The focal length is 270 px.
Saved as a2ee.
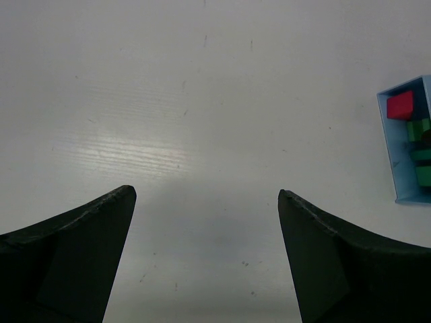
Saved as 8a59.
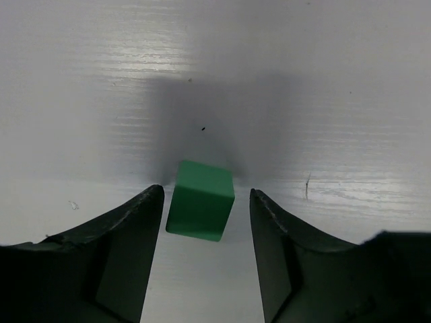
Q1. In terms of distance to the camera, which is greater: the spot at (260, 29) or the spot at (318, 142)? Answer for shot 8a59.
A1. the spot at (318, 142)

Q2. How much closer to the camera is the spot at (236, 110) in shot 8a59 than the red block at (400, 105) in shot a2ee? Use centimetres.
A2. 22.9 cm

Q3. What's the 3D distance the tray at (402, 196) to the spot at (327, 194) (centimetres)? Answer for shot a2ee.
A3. 12.4 cm

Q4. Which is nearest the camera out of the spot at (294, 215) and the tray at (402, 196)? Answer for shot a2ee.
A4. the spot at (294, 215)

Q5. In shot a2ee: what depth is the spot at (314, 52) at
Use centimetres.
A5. 37.9 cm

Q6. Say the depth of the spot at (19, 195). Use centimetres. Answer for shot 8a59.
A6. 15.8 cm

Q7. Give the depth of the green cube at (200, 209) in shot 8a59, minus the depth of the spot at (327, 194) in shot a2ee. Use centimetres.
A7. -24.1 cm

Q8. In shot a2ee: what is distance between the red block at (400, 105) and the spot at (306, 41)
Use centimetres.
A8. 16.0 cm

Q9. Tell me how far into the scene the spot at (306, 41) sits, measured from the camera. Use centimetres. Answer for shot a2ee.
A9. 37.8 cm

